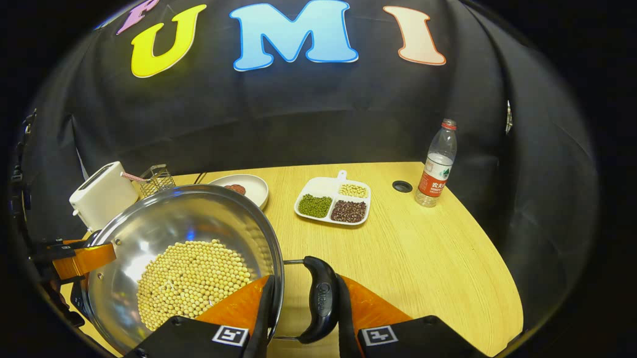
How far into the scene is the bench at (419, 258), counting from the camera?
29.4 centimetres.
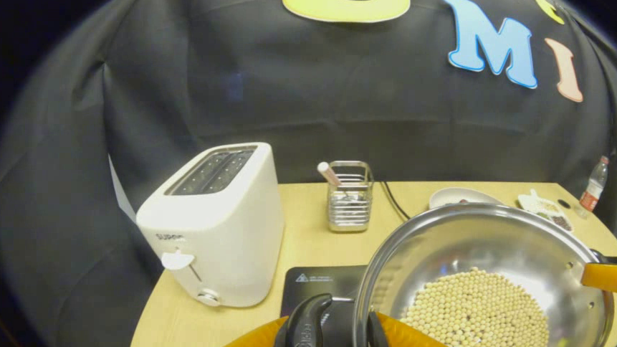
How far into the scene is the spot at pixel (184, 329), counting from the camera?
20.1 centimetres.
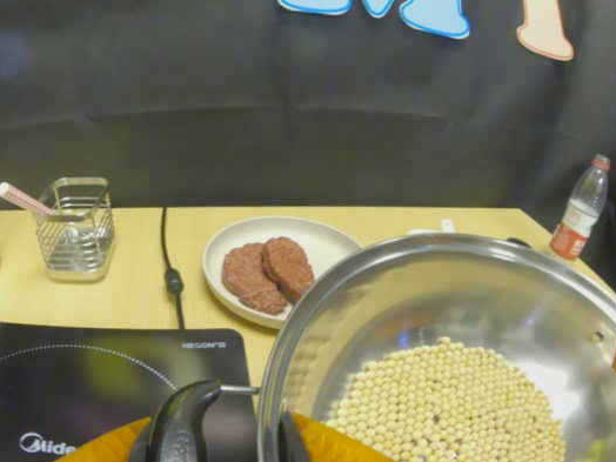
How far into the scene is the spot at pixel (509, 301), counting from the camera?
25.9 centimetres.
